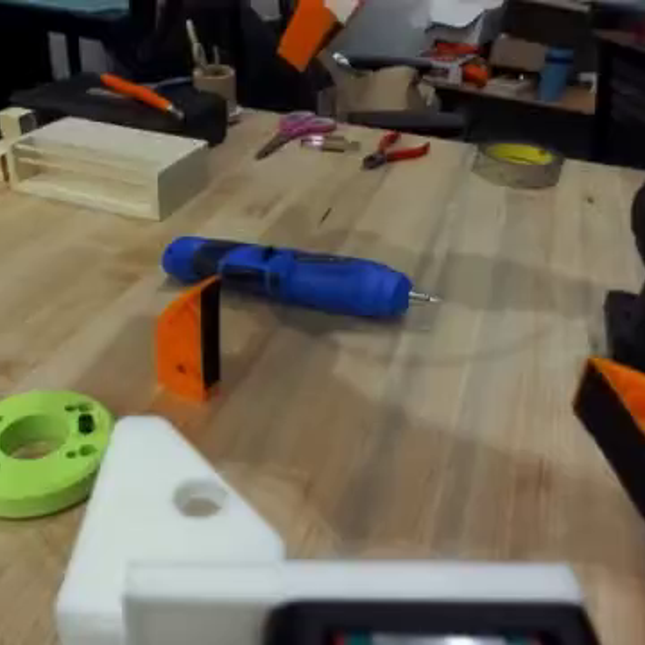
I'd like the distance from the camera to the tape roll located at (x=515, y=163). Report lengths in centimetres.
around 79.4 centimetres
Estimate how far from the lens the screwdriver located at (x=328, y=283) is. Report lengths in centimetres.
around 50.7 centimetres
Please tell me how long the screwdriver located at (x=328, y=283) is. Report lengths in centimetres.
around 23.5 centimetres
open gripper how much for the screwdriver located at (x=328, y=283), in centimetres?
around 4.1 centimetres
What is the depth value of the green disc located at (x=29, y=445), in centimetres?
around 38.5 centimetres
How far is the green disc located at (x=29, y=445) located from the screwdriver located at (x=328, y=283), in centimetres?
around 24.5 centimetres
